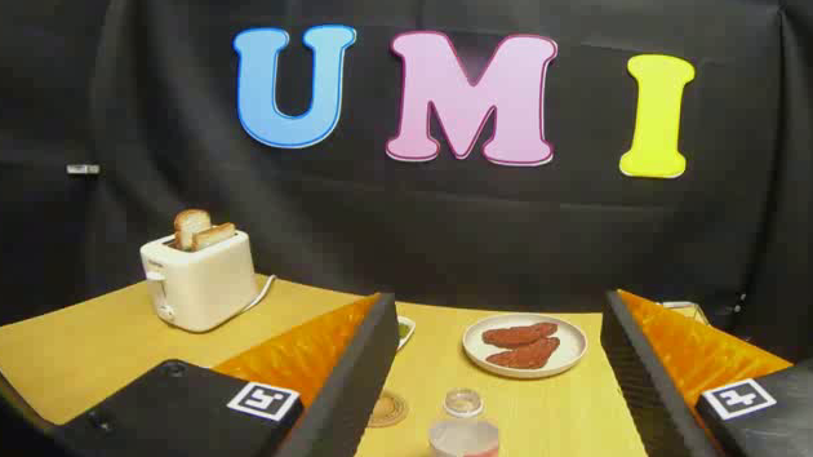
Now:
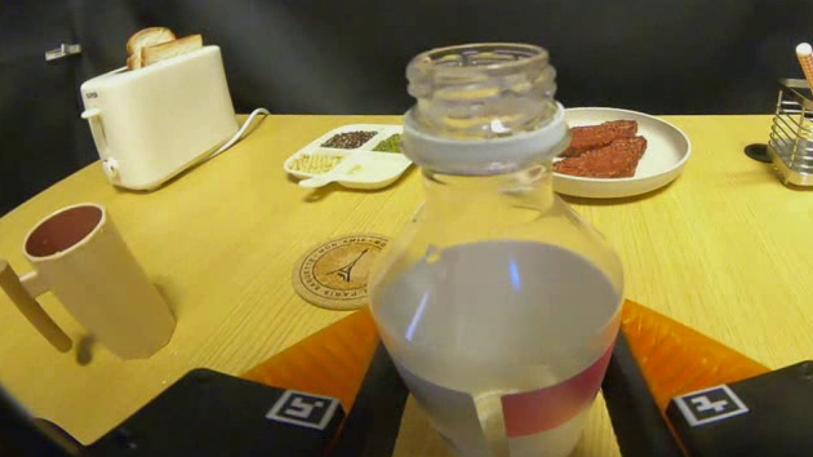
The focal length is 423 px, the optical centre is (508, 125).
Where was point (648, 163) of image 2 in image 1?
[556, 357]
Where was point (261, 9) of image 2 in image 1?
[272, 193]
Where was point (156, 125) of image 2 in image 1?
[210, 295]
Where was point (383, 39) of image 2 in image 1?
[372, 237]
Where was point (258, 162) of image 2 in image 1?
[278, 321]
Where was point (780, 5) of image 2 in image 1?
[692, 217]
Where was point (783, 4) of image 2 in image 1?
[695, 216]
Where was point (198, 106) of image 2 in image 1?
[232, 280]
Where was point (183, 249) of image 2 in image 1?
hidden
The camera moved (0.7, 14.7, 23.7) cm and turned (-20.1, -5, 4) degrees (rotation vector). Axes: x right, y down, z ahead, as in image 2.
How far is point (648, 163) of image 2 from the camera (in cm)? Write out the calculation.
In image 1: (556, 357)
Lens distortion: too large to triangulate
Estimated depth ≈ 40.8 cm
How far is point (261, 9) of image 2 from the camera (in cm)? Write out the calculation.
In image 1: (272, 193)
Lens distortion: too large to triangulate
Estimated depth ≈ 66.5 cm
